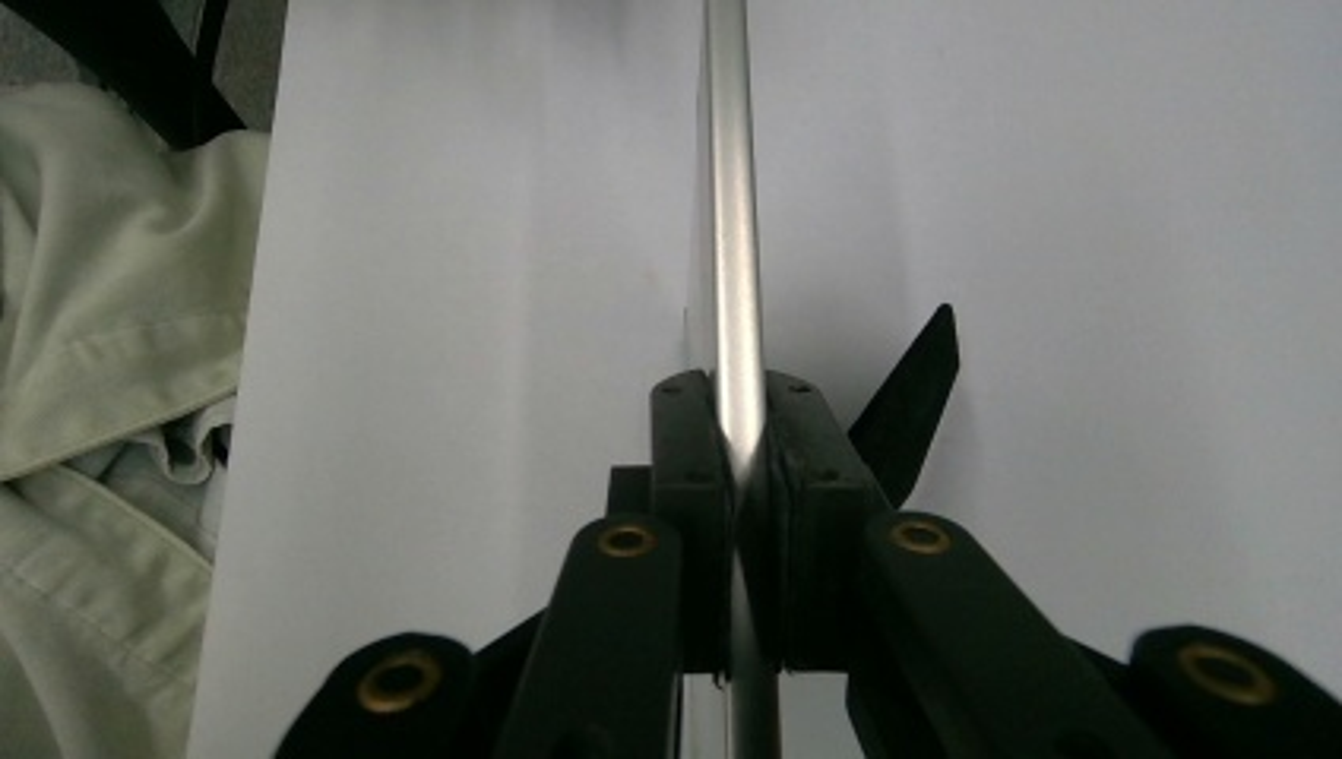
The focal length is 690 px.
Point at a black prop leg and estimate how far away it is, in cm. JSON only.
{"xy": [916, 393], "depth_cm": 24.1}
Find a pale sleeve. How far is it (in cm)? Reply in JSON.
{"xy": [96, 393], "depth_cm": 26.7}
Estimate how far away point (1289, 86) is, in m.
0.257
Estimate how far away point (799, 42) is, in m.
0.282
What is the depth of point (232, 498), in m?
0.261
